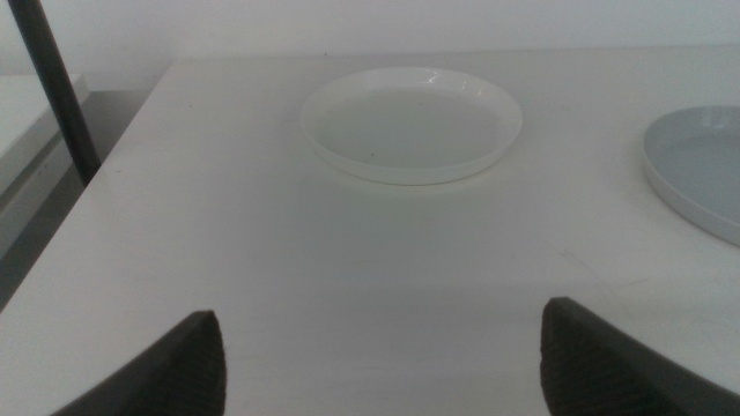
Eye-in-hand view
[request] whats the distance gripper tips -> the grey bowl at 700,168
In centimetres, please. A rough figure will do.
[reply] 37cm
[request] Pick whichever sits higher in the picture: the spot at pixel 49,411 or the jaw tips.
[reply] the jaw tips
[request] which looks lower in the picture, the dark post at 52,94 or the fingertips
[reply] the fingertips
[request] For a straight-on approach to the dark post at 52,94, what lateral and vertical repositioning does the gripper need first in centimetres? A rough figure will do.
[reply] 23cm left, then 1cm up
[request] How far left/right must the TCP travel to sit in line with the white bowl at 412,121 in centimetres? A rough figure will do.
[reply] 3cm right
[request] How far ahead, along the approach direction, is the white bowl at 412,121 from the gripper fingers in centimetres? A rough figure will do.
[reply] 36cm
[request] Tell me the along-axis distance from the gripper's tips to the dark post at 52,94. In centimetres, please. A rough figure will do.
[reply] 28cm
